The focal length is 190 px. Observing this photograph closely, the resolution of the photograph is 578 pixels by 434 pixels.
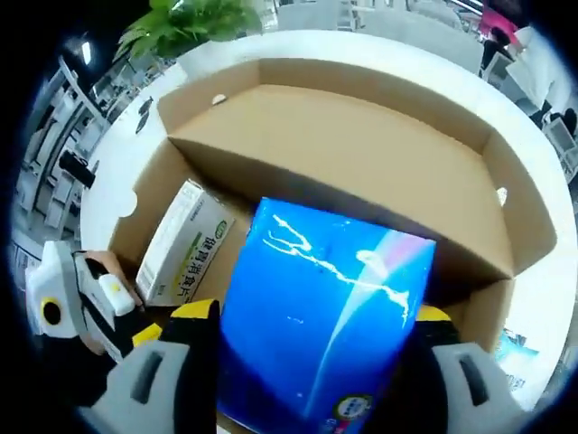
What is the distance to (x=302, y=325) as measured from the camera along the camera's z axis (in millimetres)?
72

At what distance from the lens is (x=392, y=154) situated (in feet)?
0.37

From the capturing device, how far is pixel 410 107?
15.0 cm

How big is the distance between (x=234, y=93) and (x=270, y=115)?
3.62 inches

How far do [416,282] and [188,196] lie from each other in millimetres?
167

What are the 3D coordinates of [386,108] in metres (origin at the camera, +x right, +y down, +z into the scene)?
(0.088, -0.119, 0.163)

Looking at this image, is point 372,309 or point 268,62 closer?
point 372,309

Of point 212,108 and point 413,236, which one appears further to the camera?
point 212,108

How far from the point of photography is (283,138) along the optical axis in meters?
0.12

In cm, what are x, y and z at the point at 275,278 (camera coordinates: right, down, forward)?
(-1.2, 2.5, 8.2)

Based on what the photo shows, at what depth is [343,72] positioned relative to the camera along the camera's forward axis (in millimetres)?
159

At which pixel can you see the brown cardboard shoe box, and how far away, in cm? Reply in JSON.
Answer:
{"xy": [361, 153], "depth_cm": 11.0}

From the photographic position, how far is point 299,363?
6.6 cm

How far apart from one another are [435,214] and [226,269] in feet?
0.60

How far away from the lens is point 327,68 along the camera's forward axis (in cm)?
16.2

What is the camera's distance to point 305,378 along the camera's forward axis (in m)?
0.06

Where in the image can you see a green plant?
(191, 18)

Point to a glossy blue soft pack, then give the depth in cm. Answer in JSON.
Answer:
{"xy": [325, 317], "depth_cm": 7.1}

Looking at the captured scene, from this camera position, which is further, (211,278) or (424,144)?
(211,278)
